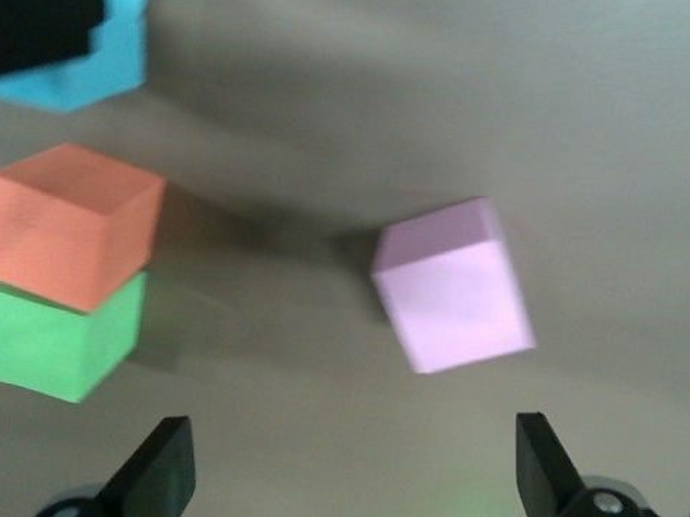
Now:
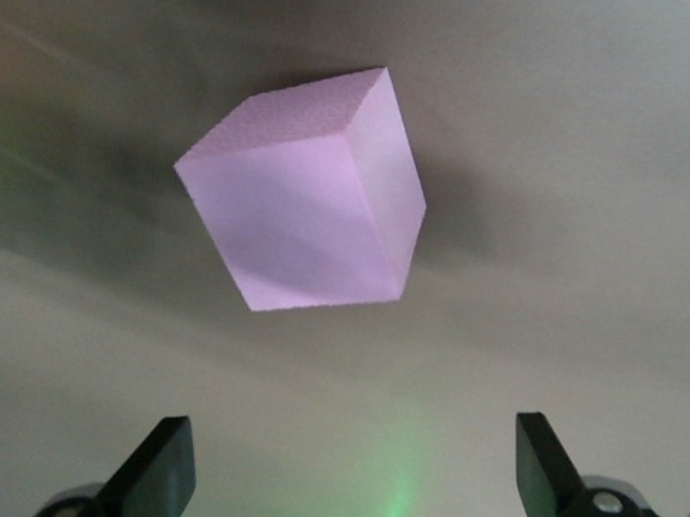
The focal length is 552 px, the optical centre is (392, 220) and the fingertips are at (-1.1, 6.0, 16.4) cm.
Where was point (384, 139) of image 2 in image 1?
[496, 243]
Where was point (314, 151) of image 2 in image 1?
[471, 253]
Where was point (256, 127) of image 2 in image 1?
[417, 244]
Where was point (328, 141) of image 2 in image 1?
[481, 246]
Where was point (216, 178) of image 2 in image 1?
[404, 279]
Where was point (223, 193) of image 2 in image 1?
[408, 290]
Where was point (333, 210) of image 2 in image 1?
[484, 291]
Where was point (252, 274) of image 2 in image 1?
[426, 345]
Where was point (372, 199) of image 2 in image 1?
[508, 282]
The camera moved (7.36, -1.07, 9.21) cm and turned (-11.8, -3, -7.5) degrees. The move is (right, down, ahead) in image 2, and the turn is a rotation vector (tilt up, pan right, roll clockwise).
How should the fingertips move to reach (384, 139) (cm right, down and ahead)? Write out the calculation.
In image 1: (496, 243)
Lens distortion: small
Without the rotation = (496, 243) rotated by (11.8, 3, 7.5) degrees = (531, 144)
Parallax in x = 531 - 384 = 147 px
Pixels from centre = 531 - 392 = 139 px
Depth = (focal length · move right - pixels from centre · move ahead) / parallax = (552 · 7.36 - 139 · 9.21) / 147 = (4062.72 - 1280.19) / 147 = 2782.53 / 147 = 18.9 cm
Right of the camera = (x - centre x) · depth / focal length = (384 - 392) · 18.9 / 552 = -0.3 cm
Down from the camera = (y - centre y) · depth / focal length = (139 - 220) · 18.9 / 552 = -2.8 cm
From the fingertips = (right, down, depth) - fingertips = (-0.3, -2.8, 18.9) - (-1.1, 6.0, 16.4) = (0.8, -8.8, 2.5) cm
Between the fingers? no
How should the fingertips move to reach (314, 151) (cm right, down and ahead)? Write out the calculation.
In image 1: (471, 253)
Lens distortion: small
Without the rotation = (471, 253) rotated by (11.8, 3, 7.5) degrees = (504, 151)
Parallax in x = 504 - 314 = 190 px
Pixels from centre = 504 - 392 = 112 px
Depth = (focal length · move right - pixels from centre · move ahead) / parallax = (552 · 7.36 - 112 · 9.21) / 190 = (4062.72 - 1031.52) / 190 = 3031.2 / 190 = 16.0 cm
Right of the camera = (x - centre x) · depth / focal length = (314 - 392) · 16.0 / 552 = -2.3 cm
Down from the camera = (y - centre y) · depth / focal length = (151 - 220) · 16.0 / 552 = -2.0 cm
From the fingertips = (right, down, depth) - fingertips = (-2.3, -2.0, 16.0) - (-1.1, 6.0, 16.4) = (-1.2, -8.0, -0.4) cm
Between the fingers? no
